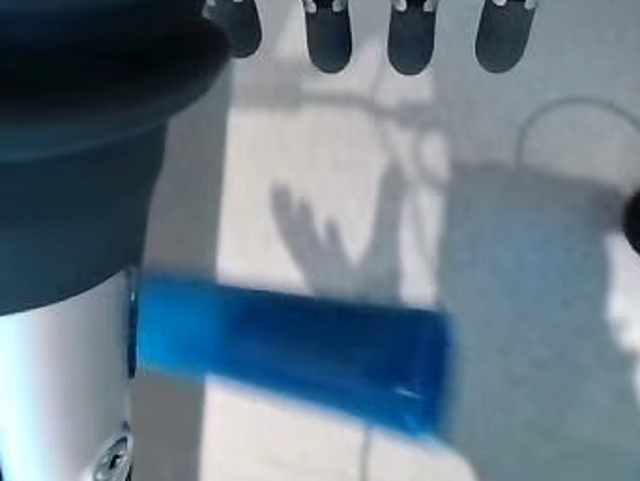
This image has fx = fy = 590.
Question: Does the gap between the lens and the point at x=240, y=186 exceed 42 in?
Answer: no

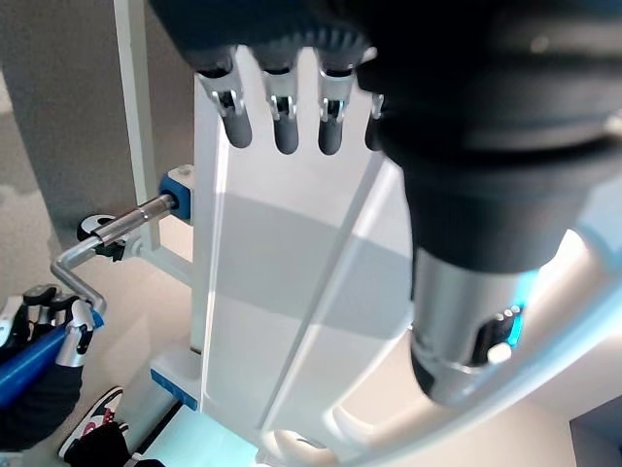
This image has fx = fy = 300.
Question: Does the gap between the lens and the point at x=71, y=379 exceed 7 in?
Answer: yes

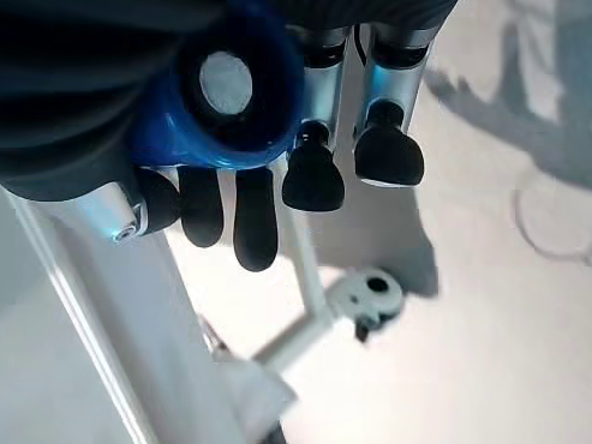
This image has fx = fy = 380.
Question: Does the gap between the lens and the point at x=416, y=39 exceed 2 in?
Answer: yes

